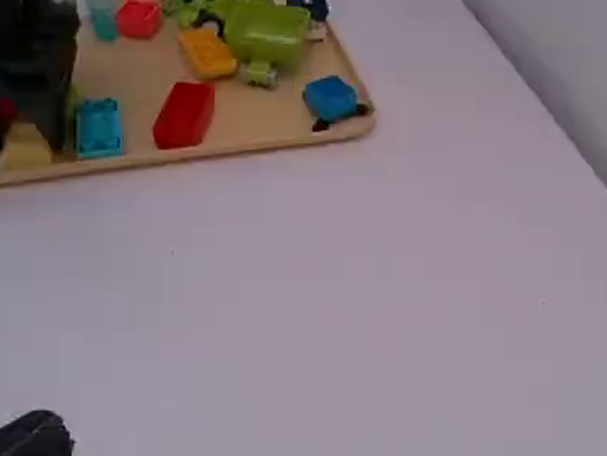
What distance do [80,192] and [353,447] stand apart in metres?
0.270

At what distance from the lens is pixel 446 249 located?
0.452m

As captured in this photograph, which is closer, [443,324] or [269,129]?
[443,324]

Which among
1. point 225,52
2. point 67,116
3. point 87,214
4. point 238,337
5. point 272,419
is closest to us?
point 272,419

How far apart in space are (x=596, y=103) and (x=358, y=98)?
0.212 m

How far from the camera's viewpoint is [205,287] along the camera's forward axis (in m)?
0.424

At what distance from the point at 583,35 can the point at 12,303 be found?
0.500 meters

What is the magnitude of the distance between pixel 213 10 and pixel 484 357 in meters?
0.415

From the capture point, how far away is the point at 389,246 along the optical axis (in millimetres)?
453

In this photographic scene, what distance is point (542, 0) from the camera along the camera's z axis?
0.596 metres

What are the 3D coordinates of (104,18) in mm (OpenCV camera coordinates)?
(-184, -195, 610)

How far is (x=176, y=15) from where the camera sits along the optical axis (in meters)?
0.630

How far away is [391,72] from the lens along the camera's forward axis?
0.606 metres

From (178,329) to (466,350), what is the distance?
179mm

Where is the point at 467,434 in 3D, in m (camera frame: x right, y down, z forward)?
(0.093, 0.117, 0.357)

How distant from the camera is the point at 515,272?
43.9 cm

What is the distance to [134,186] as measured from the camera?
1.597 ft

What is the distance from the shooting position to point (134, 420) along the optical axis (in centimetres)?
36.2

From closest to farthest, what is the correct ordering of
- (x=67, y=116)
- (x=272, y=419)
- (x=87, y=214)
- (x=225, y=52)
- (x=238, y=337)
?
1. (x=272, y=419)
2. (x=238, y=337)
3. (x=87, y=214)
4. (x=67, y=116)
5. (x=225, y=52)

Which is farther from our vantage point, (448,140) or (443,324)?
(448,140)

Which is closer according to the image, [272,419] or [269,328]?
[272,419]

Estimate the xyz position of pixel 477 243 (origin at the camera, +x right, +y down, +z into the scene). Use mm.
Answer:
(128, 11, 458)

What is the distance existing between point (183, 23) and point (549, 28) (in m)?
0.352
